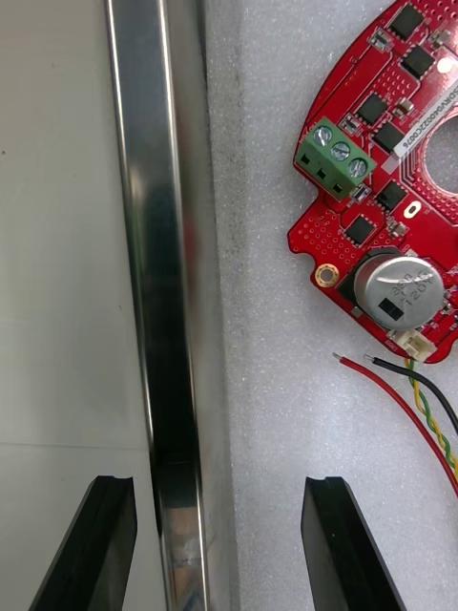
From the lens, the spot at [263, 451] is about 11.7 cm away.
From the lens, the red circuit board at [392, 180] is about 8.9 cm away.
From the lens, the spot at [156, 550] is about 13.5 cm away.
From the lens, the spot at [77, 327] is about 11.4 cm away.
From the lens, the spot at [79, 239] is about 10.7 cm away.
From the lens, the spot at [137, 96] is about 6.7 cm away.
